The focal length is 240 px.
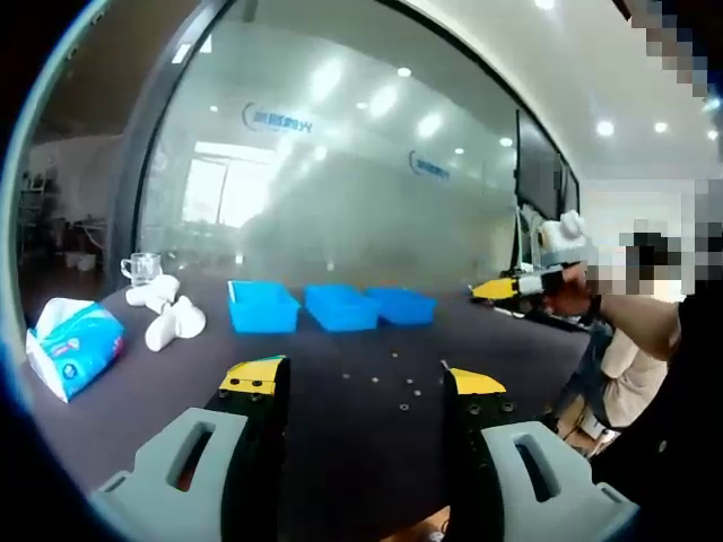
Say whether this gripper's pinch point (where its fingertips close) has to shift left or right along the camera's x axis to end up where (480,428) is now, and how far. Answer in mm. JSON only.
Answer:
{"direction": "right", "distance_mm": 39}

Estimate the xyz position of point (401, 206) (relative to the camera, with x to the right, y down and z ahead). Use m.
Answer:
(0.128, -0.218, 0.907)

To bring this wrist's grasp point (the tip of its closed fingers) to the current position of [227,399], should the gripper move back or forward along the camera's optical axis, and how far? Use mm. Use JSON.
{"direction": "back", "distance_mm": 55}

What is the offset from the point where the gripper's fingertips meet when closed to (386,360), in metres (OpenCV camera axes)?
(0.031, 0.100, 0.219)

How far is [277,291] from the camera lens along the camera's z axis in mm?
494

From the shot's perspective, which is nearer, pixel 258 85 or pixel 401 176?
pixel 258 85

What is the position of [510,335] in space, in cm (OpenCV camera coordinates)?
(34.7, 18.1, 49.5)

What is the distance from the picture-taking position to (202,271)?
0.595 meters

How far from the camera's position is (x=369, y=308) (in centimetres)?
46.0

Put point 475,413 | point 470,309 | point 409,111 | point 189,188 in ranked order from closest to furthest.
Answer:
point 475,413 < point 189,188 < point 470,309 < point 409,111

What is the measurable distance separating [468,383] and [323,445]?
154 millimetres

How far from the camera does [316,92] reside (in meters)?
0.662

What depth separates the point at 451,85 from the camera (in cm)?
95.2

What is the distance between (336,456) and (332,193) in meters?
0.732

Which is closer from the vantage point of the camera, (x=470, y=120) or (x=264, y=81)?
(x=264, y=81)

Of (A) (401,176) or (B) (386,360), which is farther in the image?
(A) (401,176)

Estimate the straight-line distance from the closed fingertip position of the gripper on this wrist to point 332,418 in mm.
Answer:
131

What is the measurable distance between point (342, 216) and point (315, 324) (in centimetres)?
44.2

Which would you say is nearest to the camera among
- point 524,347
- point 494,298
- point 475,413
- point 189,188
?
point 475,413

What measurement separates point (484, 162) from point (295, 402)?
1369mm

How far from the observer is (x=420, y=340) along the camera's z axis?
0.441m

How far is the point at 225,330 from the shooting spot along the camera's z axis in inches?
13.21

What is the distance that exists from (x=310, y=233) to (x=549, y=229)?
2.156ft

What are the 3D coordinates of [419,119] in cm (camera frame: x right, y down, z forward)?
(22.1, -61.9, 88.7)

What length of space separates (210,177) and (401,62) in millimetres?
924

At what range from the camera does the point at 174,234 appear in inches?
20.90

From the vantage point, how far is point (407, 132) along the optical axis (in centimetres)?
86.6
